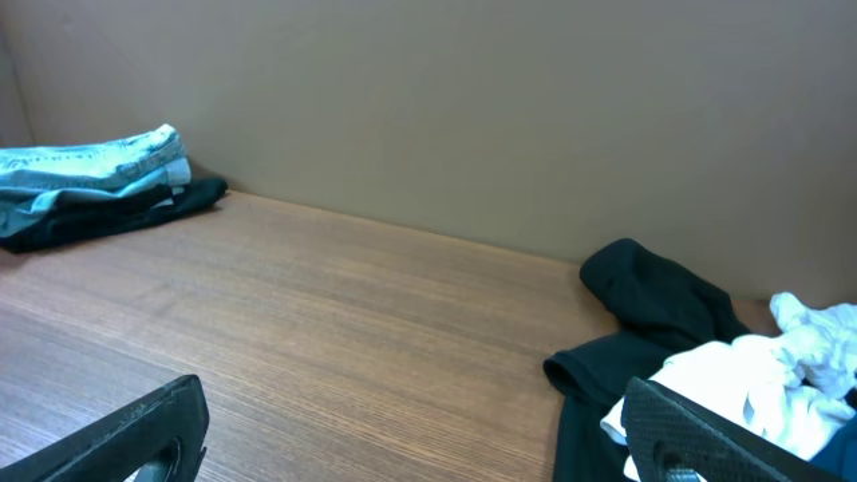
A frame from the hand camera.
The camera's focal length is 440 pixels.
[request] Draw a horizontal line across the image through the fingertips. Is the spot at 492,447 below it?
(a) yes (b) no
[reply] (a)
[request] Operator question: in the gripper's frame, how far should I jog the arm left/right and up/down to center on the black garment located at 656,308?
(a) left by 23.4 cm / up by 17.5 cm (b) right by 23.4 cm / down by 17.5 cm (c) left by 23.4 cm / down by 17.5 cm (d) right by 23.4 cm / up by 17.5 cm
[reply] (b)
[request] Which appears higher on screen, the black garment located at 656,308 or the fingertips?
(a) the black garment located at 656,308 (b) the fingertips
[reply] (a)
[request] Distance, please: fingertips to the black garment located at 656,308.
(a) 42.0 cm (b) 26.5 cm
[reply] (a)
